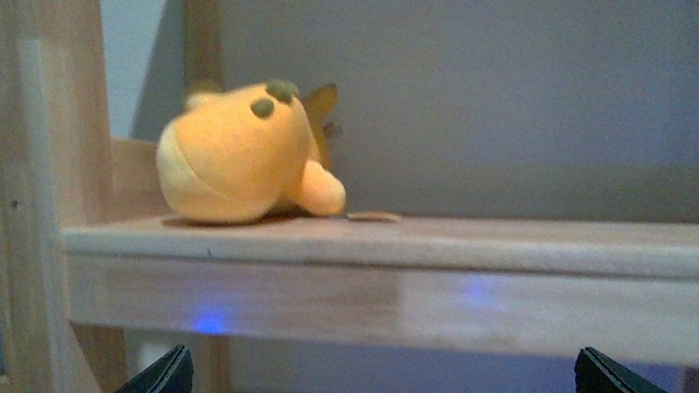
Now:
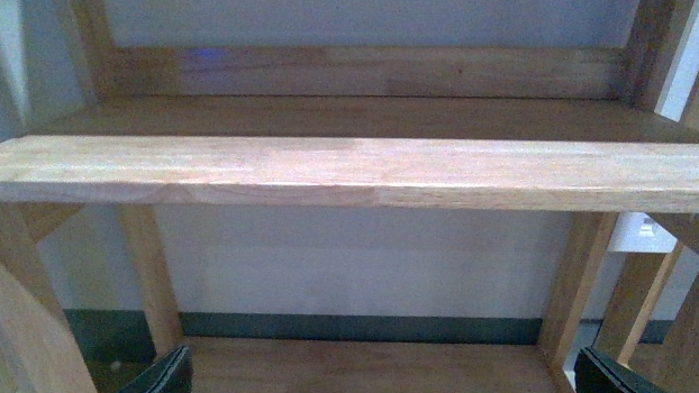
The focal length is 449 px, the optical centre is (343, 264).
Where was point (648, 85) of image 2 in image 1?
out of view
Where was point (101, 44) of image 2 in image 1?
out of view
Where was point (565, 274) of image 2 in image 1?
out of view
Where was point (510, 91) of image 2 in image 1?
out of view
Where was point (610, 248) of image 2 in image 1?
out of view
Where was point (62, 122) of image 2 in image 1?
out of view
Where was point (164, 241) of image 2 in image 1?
out of view
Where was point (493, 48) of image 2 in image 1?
out of view
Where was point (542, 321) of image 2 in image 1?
out of view
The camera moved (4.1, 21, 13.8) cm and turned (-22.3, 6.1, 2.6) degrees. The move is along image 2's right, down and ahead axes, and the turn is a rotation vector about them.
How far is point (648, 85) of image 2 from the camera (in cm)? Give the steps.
Same point in image 1: out of view, so can't triangulate
Estimated depth ≈ 48.0 cm
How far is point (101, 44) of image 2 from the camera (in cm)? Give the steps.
Same point in image 1: out of view, so can't triangulate
Estimated depth ≈ 51.8 cm
